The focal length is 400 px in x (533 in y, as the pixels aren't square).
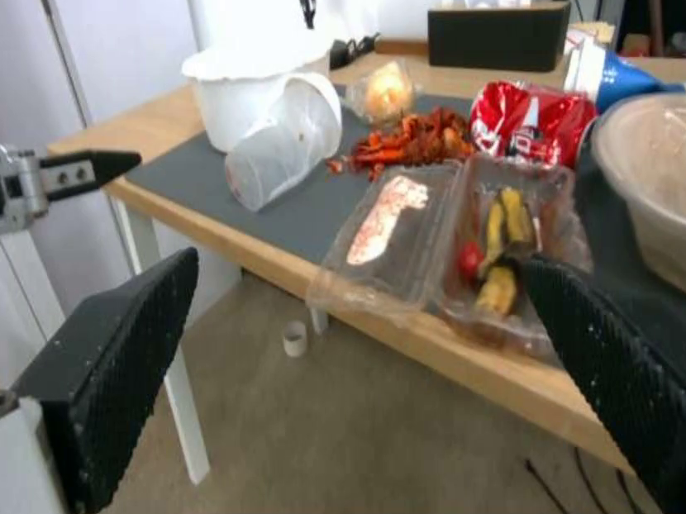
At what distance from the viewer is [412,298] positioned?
29.8cm

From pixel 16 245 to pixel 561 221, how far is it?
44.59 inches

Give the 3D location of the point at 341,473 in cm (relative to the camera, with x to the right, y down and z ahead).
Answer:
(-0.7, 44.9, 111.4)

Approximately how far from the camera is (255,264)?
1.295 ft

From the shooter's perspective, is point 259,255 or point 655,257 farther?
point 259,255

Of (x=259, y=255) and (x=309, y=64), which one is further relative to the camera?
(x=309, y=64)

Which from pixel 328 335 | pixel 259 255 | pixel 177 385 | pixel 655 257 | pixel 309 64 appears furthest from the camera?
pixel 328 335

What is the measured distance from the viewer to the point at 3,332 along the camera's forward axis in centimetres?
102.9

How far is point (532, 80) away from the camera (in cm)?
67.5

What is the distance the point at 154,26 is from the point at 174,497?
105.9 cm

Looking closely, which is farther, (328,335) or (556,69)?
(328,335)

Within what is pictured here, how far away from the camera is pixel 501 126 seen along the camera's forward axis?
1.537 feet

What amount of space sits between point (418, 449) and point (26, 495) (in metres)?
1.158

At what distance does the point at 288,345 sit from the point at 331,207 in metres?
1.019

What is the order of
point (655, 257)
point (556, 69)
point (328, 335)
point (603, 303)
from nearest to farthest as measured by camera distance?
point (603, 303) < point (655, 257) < point (556, 69) < point (328, 335)

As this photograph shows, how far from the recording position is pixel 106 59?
43.69 inches

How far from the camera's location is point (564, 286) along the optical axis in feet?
0.340

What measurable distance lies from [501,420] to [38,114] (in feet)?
4.705

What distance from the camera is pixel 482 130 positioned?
476 millimetres

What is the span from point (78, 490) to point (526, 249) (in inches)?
11.90

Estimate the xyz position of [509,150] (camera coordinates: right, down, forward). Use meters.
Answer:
(0.184, -0.089, 0.449)

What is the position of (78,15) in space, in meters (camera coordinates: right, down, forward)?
(-0.721, -0.494, 1.032)

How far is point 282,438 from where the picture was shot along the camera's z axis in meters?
1.213
